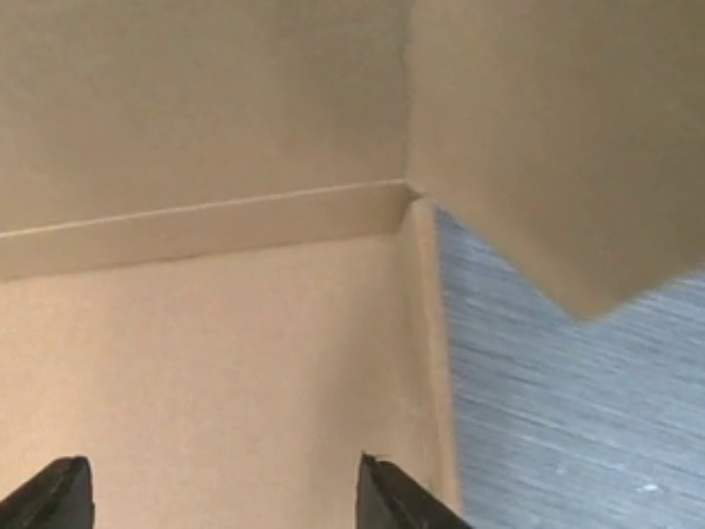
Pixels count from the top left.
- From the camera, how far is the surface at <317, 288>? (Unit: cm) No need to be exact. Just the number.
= 30
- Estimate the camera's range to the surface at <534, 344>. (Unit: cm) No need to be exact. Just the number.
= 29
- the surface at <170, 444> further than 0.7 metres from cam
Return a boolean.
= false
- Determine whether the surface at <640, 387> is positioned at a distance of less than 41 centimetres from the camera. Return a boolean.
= true
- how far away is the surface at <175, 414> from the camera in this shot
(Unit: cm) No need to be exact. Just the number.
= 30
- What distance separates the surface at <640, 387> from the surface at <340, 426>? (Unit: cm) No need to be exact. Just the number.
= 9
